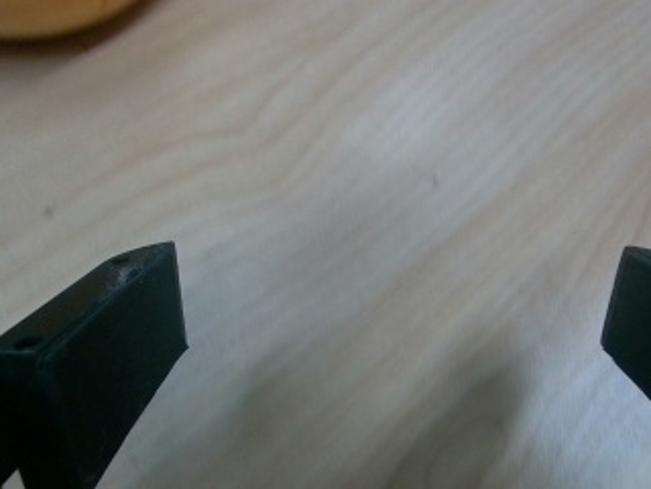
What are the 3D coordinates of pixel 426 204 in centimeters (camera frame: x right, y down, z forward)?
(3.2, -1.2, 13.7)

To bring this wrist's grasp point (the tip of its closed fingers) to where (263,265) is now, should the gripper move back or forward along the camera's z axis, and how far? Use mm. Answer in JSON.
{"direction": "forward", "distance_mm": 20}

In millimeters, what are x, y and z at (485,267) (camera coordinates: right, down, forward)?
(47, 7, 127)

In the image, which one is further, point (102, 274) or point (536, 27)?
point (536, 27)

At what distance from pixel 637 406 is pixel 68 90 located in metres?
0.209

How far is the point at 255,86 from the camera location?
0.161 metres

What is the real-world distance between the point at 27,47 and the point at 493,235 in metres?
0.187

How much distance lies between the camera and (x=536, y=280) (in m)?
0.125

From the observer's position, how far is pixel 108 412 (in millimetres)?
69

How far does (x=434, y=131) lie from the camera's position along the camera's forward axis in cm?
14.8

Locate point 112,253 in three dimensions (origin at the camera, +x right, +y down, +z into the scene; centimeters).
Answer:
(-6.5, 0.3, 13.8)

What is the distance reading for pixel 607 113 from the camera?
14.7cm

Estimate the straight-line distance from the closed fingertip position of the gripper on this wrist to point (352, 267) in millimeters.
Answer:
20

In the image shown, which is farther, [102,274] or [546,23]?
[546,23]

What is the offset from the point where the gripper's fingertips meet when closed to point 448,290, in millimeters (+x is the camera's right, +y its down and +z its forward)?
(19, 6, 13)

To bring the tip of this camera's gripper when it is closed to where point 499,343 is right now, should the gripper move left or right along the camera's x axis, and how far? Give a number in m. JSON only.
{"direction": "right", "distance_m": 0.031}

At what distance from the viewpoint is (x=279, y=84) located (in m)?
0.161

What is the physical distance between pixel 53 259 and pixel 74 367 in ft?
0.298

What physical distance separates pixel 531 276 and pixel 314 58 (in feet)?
0.358

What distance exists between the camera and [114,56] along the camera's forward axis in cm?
17.2

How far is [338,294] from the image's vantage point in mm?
128

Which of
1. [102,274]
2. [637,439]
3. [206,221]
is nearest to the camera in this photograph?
[102,274]

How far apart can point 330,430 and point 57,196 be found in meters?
0.114

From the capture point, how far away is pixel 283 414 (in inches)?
4.55

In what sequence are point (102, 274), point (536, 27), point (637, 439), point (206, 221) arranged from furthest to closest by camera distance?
point (536, 27), point (206, 221), point (637, 439), point (102, 274)

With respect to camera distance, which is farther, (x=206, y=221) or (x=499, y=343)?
(x=206, y=221)
